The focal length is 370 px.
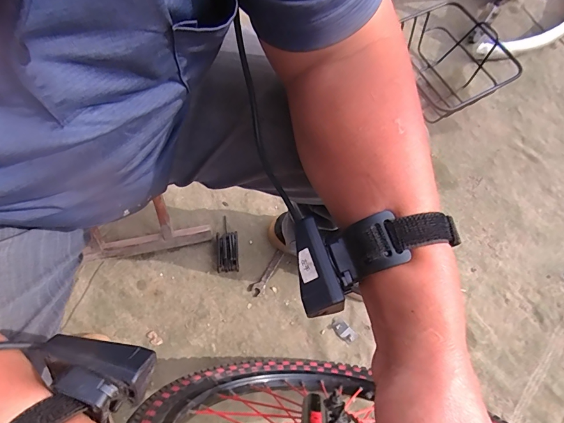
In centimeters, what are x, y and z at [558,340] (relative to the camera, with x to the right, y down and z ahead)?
(53.8, 25.1, 73.7)

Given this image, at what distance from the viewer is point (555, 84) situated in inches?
38.31

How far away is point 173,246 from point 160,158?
1.429ft

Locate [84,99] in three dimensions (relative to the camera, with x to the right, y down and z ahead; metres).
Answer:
(-0.124, -0.070, 0.224)

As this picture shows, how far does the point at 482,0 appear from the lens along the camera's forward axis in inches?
41.74

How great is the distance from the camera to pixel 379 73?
0.25m

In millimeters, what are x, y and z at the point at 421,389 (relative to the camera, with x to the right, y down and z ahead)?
(77, 99, 207)

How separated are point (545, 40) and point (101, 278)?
121.9cm

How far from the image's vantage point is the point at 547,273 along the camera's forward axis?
2.556ft

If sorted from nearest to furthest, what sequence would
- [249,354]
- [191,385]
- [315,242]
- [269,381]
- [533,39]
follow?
[315,242], [191,385], [269,381], [249,354], [533,39]

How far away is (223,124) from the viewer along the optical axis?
0.37m

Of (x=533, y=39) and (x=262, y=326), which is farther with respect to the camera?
(x=533, y=39)

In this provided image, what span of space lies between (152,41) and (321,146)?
13.0cm

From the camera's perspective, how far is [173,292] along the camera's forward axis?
2.398 ft

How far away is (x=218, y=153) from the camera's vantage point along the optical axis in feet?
1.29

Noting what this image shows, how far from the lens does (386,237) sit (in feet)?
0.78

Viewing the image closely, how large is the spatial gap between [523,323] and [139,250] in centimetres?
79.0

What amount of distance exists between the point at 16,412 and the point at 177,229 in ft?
1.92

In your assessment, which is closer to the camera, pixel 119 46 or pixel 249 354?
pixel 119 46

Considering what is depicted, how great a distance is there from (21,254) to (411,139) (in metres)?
0.36

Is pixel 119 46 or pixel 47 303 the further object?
pixel 47 303

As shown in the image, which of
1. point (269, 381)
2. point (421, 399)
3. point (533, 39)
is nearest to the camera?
point (421, 399)

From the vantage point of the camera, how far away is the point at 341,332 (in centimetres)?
73.1
